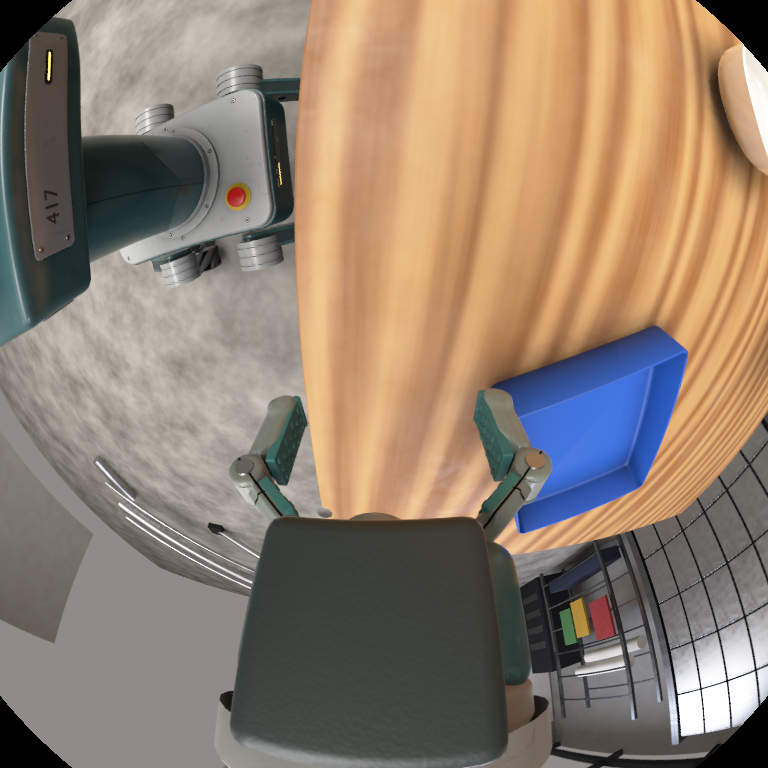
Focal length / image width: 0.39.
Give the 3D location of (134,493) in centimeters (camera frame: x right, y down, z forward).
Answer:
(-234.9, 103.1, 197.9)

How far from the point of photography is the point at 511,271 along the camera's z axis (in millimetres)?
172

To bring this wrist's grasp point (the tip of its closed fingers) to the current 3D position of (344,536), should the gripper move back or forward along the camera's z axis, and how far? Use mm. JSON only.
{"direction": "back", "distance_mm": 84}

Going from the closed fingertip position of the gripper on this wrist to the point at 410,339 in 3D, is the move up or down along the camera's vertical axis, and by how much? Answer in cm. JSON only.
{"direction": "up", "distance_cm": 4.0}

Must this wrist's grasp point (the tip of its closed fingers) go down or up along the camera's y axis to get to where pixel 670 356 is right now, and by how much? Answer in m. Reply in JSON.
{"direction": "up", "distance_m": 0.030}

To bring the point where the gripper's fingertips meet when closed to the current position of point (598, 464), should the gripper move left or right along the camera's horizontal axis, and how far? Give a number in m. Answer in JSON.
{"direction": "right", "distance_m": 0.265}

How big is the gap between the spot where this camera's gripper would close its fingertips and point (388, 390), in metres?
0.113

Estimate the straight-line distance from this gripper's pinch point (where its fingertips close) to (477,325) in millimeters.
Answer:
111

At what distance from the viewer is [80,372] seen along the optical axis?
1.161m

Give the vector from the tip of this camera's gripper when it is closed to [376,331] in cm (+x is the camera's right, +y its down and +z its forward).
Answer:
(-0.7, -4.5, 8.2)

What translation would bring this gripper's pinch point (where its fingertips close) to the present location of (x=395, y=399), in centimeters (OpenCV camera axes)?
(0.7, 0.3, 11.8)

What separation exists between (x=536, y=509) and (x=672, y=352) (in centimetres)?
25.3

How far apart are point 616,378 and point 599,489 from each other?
0.219 m

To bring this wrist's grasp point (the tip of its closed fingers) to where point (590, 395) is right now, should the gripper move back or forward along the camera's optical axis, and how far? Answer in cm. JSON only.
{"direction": "forward", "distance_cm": 10.9}

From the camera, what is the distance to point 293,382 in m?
1.175

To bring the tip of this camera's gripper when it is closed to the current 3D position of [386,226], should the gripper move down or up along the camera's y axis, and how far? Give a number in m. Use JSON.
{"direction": "up", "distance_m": 0.102}

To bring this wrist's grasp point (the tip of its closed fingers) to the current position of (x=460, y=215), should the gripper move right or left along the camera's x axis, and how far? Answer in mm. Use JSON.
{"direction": "right", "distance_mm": 43}

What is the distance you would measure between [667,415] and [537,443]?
14.4 centimetres

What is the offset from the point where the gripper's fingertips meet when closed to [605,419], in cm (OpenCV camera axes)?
(22.7, 2.8, 12.8)

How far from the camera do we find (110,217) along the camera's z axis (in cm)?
18.9
